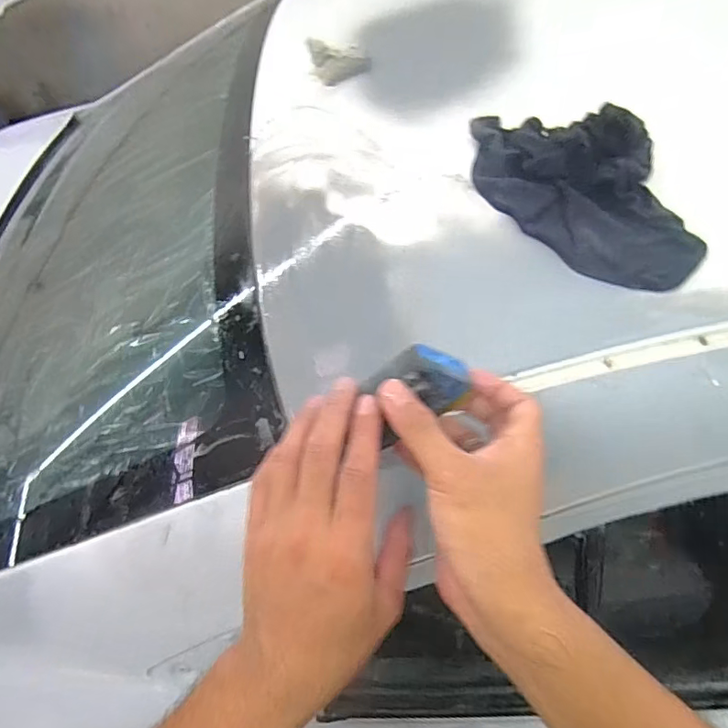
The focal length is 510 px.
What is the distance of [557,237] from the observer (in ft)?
1.459

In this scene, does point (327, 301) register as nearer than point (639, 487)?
No

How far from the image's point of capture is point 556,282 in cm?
43.6

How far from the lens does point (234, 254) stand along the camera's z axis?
58.0cm

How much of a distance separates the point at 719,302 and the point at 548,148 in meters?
0.191

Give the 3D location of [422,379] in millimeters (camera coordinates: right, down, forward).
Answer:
(34, 9, 300)

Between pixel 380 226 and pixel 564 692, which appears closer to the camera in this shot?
pixel 564 692

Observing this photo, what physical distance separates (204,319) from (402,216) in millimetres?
238

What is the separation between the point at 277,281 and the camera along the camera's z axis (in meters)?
0.528

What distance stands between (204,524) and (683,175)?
0.522 m

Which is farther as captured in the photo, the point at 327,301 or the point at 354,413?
the point at 327,301

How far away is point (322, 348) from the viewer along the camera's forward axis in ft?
1.571

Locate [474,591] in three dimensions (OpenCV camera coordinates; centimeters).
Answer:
(5.5, 11.3, 25.4)

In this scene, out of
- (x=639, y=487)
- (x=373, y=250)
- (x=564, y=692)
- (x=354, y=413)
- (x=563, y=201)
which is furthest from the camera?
(x=373, y=250)

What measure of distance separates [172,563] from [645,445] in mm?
420

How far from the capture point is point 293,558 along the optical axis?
0.271 m

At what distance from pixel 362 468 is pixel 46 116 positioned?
1.494 m

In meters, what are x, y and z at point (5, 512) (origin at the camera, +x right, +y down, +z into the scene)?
(-0.418, 0.174, 0.598)

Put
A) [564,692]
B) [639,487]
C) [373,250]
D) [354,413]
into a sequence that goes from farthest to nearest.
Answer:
[373,250], [639,487], [354,413], [564,692]

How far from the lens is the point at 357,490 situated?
0.280m

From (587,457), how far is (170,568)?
381mm

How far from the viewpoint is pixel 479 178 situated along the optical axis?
49.1 cm

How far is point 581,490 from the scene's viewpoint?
402 millimetres
